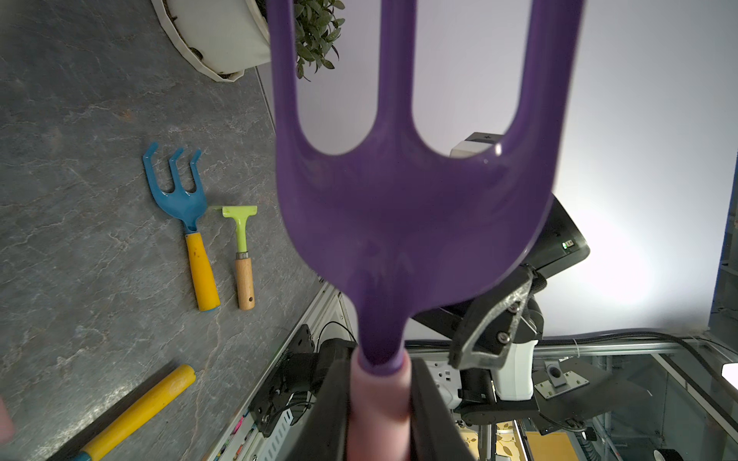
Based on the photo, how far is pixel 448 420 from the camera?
6.7cm

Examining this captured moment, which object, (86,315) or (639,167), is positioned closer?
(86,315)

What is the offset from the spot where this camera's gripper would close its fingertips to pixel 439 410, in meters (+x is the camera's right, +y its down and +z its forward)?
(0.018, -0.004, -0.026)

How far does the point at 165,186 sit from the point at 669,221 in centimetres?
94.5

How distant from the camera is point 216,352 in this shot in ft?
1.21

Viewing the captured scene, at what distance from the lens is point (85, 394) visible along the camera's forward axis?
0.776ft

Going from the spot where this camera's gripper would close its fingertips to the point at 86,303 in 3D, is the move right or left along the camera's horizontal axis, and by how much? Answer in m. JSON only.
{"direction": "left", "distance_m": 0.272}

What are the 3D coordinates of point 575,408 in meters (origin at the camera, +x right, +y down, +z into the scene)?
(0.450, 0.377, 0.572)

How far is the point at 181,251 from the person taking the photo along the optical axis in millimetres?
342

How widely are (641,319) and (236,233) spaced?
92.7 cm

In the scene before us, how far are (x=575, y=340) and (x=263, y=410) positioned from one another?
75.8 cm

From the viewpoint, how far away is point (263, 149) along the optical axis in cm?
54.0

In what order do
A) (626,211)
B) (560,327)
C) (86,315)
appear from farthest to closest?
(560,327), (626,211), (86,315)

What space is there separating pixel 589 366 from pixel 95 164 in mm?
1030

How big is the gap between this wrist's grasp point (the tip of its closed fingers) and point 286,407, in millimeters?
481

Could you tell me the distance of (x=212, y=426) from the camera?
347 mm

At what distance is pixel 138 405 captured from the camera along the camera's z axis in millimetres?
259

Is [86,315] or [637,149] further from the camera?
[637,149]

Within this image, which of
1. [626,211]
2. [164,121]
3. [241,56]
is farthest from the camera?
[626,211]

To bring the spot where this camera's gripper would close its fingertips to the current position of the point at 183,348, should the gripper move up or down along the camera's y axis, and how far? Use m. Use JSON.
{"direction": "down", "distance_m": 0.093}

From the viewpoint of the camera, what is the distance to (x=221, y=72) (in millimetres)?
438

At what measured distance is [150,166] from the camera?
1.036 feet

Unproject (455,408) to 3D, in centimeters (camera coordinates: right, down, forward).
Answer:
(12.6, 25.7, 39.1)

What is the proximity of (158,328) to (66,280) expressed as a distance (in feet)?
0.32

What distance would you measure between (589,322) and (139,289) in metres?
0.91

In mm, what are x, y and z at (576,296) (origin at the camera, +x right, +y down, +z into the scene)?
(513, 164, 650)
